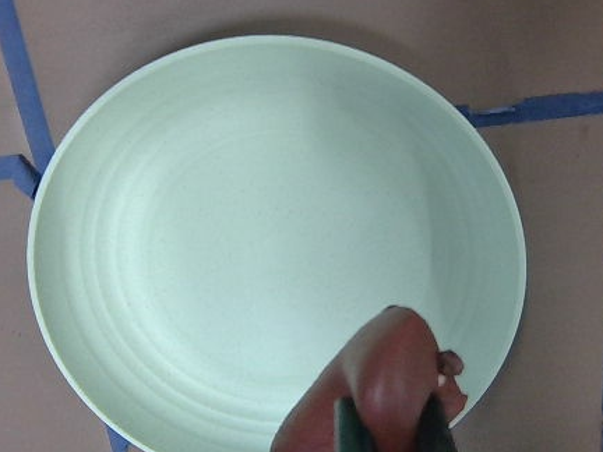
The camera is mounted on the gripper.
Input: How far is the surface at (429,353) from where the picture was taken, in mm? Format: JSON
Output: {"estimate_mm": 143}
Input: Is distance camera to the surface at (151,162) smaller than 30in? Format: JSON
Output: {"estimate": true}
